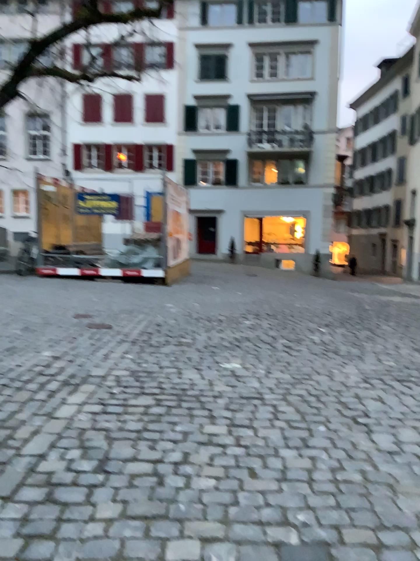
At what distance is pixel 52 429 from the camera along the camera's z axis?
9.28 ft

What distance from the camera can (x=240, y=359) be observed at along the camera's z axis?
451 centimetres

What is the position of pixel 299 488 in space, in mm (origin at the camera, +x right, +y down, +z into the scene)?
(443, 1046, 2246)

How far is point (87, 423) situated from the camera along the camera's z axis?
2.93 meters

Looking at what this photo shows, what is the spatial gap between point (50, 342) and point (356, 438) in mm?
3135

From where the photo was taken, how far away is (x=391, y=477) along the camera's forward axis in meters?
2.38

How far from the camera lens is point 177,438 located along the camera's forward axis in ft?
9.04

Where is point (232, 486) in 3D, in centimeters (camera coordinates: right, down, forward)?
(11, 103, 224)

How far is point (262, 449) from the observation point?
2.66 metres

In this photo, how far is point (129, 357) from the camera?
4383 mm

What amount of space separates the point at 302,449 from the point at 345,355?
88.7 inches

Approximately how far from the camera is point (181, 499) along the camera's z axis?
2.12 m

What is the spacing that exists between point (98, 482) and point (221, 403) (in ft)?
4.13

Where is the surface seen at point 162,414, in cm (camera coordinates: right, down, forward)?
(-32, 94, 311)

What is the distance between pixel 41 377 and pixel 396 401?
2808 millimetres

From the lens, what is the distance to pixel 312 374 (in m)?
4.11

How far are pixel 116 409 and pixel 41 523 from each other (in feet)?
4.02
